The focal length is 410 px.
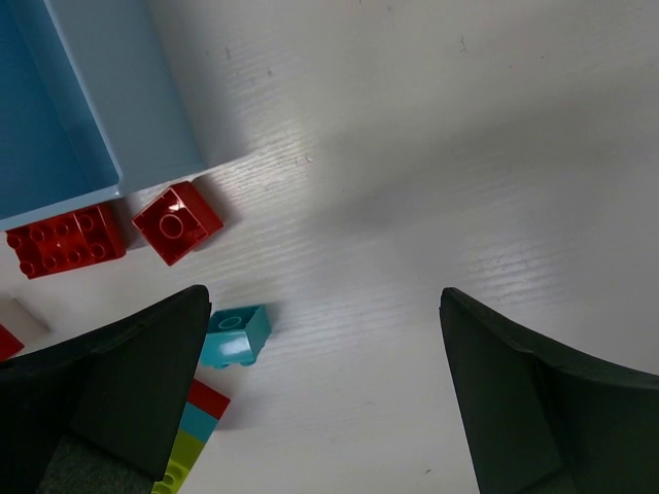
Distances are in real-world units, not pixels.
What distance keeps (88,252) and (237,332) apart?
0.096 meters

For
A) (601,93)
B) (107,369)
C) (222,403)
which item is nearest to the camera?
(107,369)

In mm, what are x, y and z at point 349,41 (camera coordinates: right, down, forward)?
(5, -96, 191)

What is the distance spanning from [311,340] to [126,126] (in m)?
0.149

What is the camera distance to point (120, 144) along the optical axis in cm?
15.3

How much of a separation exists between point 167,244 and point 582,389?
0.653ft

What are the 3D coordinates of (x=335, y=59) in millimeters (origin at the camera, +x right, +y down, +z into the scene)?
(-2, -89, 194)

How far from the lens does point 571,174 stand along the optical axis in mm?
196

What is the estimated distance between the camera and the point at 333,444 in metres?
0.262

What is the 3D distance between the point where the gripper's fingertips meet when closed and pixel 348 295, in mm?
82

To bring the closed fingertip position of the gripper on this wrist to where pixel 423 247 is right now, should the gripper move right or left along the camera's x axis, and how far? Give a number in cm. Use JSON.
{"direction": "right", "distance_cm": 5.1}

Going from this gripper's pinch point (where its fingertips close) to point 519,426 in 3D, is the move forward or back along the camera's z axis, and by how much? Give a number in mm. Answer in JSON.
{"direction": "back", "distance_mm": 66}

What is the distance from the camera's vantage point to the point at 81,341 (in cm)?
9.2

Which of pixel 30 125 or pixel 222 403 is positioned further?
pixel 222 403

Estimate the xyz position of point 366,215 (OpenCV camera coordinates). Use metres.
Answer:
(0.015, -0.015, 0.215)

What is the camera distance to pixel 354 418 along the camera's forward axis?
0.254m

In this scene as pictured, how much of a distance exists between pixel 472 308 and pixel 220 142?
15.7cm

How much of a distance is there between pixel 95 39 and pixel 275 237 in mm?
119

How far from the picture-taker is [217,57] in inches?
7.89

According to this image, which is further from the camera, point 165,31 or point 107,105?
point 165,31

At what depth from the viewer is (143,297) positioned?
24.7cm

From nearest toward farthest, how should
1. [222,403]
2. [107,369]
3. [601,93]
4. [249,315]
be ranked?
[107,369]
[601,93]
[249,315]
[222,403]

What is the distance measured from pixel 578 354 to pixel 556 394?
21 mm

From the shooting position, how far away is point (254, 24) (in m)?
0.194

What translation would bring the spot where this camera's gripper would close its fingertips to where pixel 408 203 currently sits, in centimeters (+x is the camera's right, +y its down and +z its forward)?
(4.2, -4.0, 6.1)

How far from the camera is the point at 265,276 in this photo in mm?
233

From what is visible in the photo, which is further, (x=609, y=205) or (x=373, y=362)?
(x=373, y=362)
